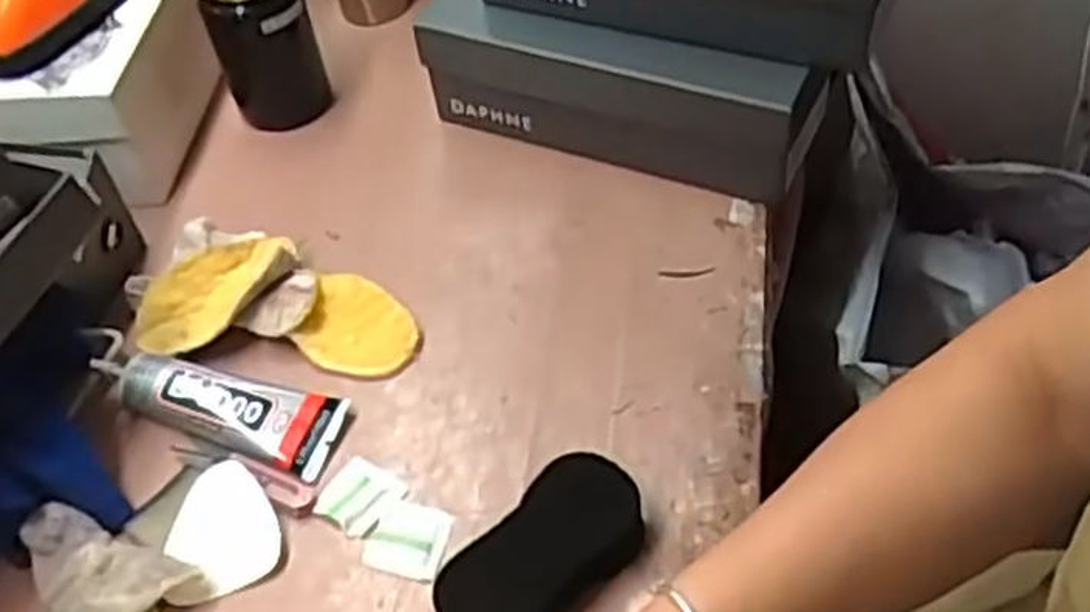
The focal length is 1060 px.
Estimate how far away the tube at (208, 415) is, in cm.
67.5
